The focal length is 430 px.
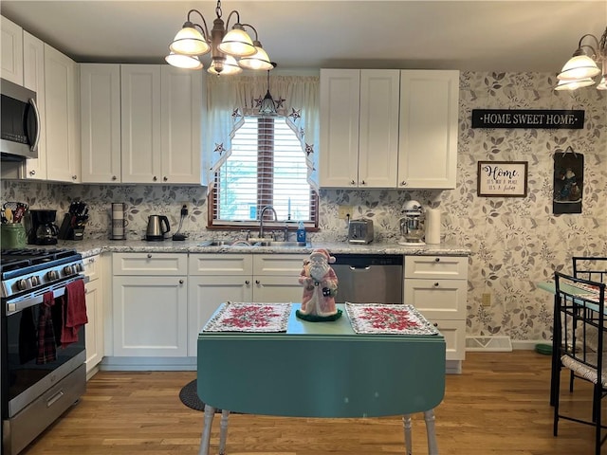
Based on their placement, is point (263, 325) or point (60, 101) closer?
point (263, 325)

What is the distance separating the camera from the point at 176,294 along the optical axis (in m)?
3.20

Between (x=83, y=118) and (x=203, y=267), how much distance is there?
1527mm

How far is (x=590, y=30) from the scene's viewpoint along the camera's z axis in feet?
9.20

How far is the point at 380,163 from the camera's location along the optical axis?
3.47 m

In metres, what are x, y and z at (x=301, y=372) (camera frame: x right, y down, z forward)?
(-0.01, 0.53, 1.59)

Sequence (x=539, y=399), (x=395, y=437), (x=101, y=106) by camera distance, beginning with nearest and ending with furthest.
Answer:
(x=395, y=437), (x=539, y=399), (x=101, y=106)

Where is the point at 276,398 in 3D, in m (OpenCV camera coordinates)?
(-0.10, 0.63, 1.59)

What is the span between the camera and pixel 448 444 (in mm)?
2322

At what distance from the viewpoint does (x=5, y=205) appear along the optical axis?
3000mm

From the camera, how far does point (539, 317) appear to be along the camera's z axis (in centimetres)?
385

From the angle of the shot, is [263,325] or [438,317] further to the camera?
[438,317]

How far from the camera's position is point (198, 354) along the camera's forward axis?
161cm

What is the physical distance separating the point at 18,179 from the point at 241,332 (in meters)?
2.07

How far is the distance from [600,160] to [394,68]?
200 cm

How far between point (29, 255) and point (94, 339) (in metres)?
0.86

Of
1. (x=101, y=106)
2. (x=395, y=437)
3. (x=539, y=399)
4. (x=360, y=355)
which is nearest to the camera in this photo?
(x=360, y=355)

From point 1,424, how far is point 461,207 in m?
3.53

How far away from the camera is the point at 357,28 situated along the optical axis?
2.82 meters

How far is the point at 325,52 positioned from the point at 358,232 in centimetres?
143

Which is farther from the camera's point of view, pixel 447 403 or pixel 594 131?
pixel 594 131

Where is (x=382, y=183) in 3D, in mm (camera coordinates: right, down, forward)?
(643, -358, 3490)

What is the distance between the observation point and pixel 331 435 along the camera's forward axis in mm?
2404
